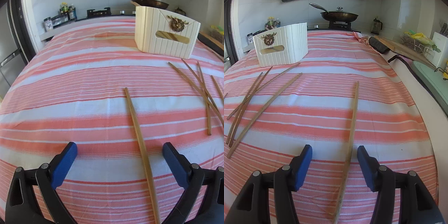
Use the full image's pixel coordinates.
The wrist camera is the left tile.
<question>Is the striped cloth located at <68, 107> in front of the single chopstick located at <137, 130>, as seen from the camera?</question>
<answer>no</answer>
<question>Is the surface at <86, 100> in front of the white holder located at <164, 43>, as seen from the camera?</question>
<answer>yes</answer>
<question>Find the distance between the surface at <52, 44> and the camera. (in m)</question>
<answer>Estimated at 0.382 metres.</answer>
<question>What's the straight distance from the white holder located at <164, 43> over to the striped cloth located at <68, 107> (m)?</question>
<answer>About 0.251 metres apart.</answer>
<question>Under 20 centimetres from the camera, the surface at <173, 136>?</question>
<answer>yes</answer>
